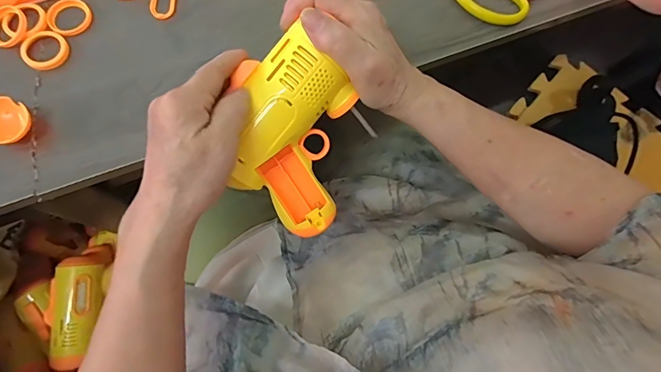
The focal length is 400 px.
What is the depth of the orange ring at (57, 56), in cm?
33.5
